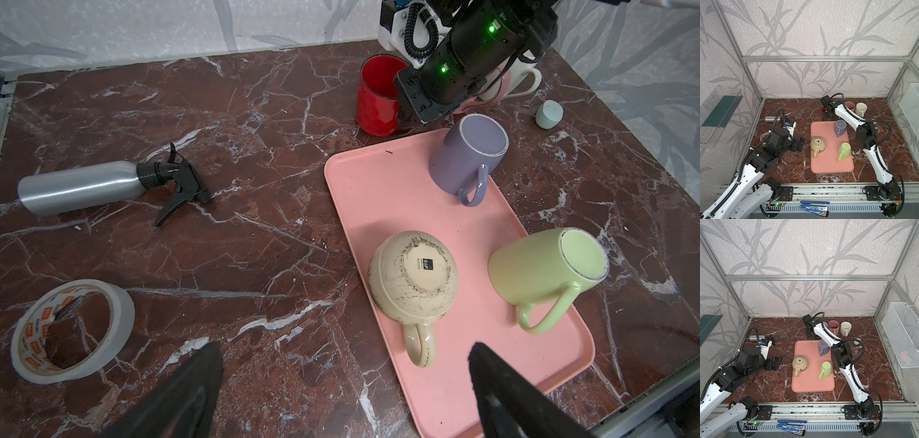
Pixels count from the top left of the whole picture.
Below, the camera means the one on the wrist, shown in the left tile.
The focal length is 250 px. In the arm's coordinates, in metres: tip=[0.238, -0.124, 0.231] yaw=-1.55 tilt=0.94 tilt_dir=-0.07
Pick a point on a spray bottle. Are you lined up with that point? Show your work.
Spray bottle: pixel (79, 187)
Spot straight below the gripper: (323, 355)
Offset right in the image ≈ -0.303 m
Offset up in the image ≈ 0.172 m
Image right, in the arm's axes = (cos(yaw), sin(yaw)) = (cos(-1.55), sin(-1.55)) = (0.021, -1.000)
Image up, in the arm's axes = (-sin(yaw), cos(yaw)) = (1.000, 0.021)
Move = offset right × image right + offset up × image up = -0.303 × (0.021, -1.000) + 0.172 × (1.000, 0.021) = (0.166, 0.307) m
New position = tip + move = (0.238, -0.124) + (0.166, 0.307) = (0.404, 0.183) m
Length of the move = √(0.166² + 0.307²) = 0.349 m
Lined up (within 0.02 m)? 0.349 ≥ 0.02, so no
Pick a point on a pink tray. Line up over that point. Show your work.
Pink tray: pixel (378, 190)
Spot straight below the gripper: (323, 355)
Offset right in the image ≈ 0.079 m
Offset up in the image ≈ 0.216 m
Image right, in the arm's axes = (cos(yaw), sin(yaw)) = (cos(-1.55), sin(-1.55)) = (0.021, -1.000)
Image up, in the arm's axes = (-sin(yaw), cos(yaw)) = (1.000, 0.021)
Move = offset right × image right + offset up × image up = 0.079 × (0.021, -1.000) + 0.216 × (1.000, 0.021) = (0.218, -0.074) m
New position = tip + move = (0.238, -0.124) + (0.218, -0.074) = (0.456, -0.198) m
Length of the move = √(0.218² + (-0.074)²) = 0.230 m
Already lined up (within 0.02 m)? 0.230 ≥ 0.02, so no
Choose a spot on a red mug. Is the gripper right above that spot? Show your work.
Red mug: pixel (376, 98)
Spot straight below the gripper: (323, 355)
Offset right in the image ≈ 0.063 m
Offset up in the image ≈ 0.316 m
Image right, in the arm's axes = (cos(yaw), sin(yaw)) = (cos(-1.55), sin(-1.55)) = (0.021, -1.000)
Image up, in the arm's axes = (-sin(yaw), cos(yaw)) = (1.000, 0.021)
Move = offset right × image right + offset up × image up = 0.063 × (0.021, -1.000) + 0.316 × (1.000, 0.021) = (0.317, -0.056) m
New position = tip + move = (0.238, -0.124) + (0.317, -0.056) = (0.555, -0.180) m
Length of the move = √(0.317² + (-0.056)²) = 0.322 m
Lined up (within 0.02 m)? 0.322 ≥ 0.02, so no
